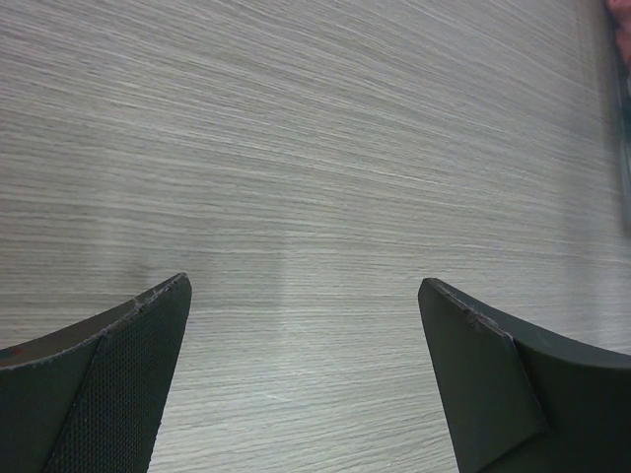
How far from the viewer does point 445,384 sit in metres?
0.123

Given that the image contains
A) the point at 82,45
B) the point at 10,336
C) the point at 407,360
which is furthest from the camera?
the point at 407,360

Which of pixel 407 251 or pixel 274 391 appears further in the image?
pixel 407 251

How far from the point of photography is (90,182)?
19.9 centimetres

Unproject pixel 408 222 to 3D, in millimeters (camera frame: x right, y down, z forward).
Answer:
(73, -13, 307)

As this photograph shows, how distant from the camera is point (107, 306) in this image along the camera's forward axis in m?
0.197

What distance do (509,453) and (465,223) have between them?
0.278 meters

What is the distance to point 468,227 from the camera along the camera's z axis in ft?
1.121

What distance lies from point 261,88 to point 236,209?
8.4 centimetres

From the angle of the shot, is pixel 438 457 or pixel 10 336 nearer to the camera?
pixel 10 336

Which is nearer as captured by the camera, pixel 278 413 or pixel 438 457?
pixel 278 413

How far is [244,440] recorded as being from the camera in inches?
8.84

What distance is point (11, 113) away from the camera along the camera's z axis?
18.5 cm

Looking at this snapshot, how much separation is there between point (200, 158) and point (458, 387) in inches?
7.29

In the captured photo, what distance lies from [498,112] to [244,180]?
0.922 feet

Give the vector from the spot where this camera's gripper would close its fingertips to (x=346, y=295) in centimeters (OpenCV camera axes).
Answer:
(2.4, 2.1, 12.1)

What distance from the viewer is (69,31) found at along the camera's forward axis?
202mm

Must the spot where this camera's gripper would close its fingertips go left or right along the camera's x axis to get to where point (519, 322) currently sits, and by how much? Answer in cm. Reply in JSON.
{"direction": "right", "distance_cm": 5.5}

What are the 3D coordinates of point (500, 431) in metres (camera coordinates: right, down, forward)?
(0.043, 0.045, 0.089)

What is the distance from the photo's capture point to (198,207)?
0.226 metres

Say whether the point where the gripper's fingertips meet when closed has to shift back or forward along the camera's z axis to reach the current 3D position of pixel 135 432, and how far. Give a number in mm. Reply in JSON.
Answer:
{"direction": "back", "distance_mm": 49}

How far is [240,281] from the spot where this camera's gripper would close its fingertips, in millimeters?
95

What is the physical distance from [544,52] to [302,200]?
1.236 feet

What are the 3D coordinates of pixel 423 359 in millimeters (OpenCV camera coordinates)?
(83, 94, 300)

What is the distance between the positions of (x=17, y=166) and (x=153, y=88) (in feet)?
0.264

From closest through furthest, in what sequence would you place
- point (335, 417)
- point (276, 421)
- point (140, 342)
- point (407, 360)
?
point (140, 342)
point (276, 421)
point (335, 417)
point (407, 360)

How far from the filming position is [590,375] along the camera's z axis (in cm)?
6.1
